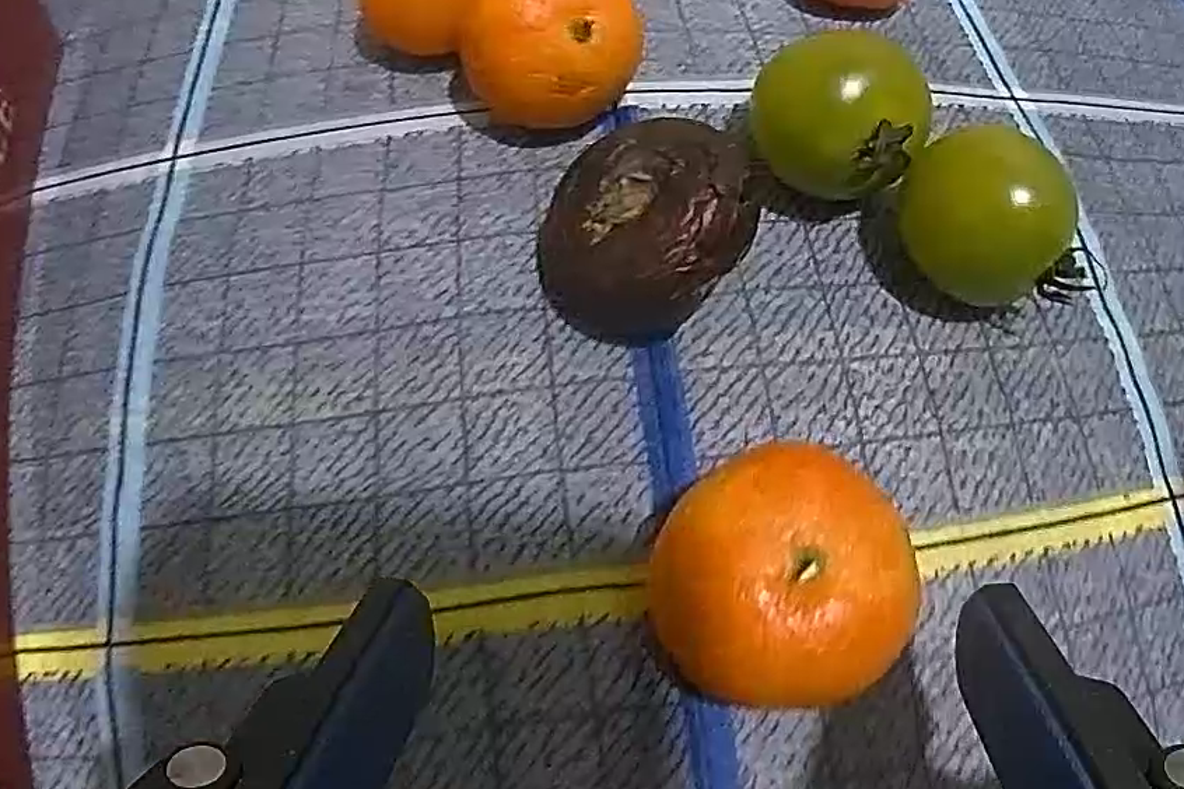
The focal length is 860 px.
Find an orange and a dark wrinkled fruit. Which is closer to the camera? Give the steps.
Orange: at (784, 579), depth ~ 11.1 cm
Dark wrinkled fruit: at (652, 214), depth ~ 14.3 cm
Depths: 11.1 < 14.3
Closer: orange
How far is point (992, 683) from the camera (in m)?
0.097
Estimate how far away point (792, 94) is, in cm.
15.7
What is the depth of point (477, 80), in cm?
16.4
